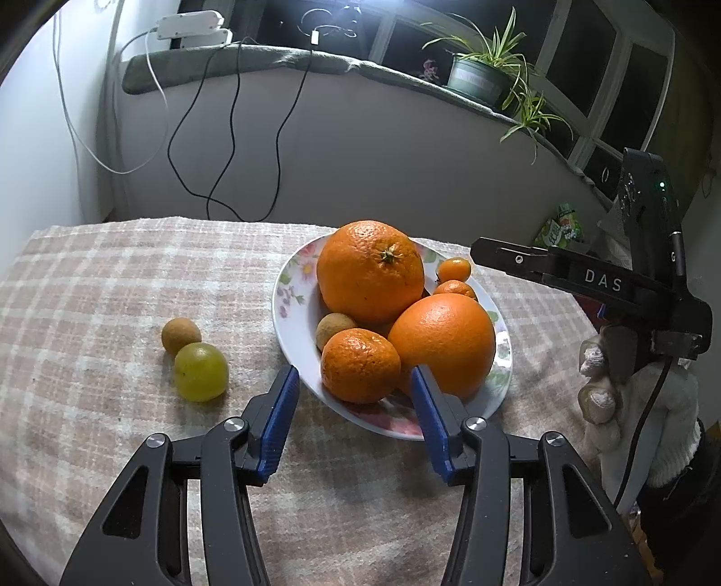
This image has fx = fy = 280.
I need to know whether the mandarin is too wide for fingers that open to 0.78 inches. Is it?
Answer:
Yes
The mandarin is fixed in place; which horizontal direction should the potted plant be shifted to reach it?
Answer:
left
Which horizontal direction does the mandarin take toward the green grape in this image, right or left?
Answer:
left
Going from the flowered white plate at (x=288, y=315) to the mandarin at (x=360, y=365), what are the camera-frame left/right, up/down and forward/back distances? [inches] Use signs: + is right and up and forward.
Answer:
1.7, -0.8, -1.7
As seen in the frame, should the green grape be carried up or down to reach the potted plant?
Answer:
up
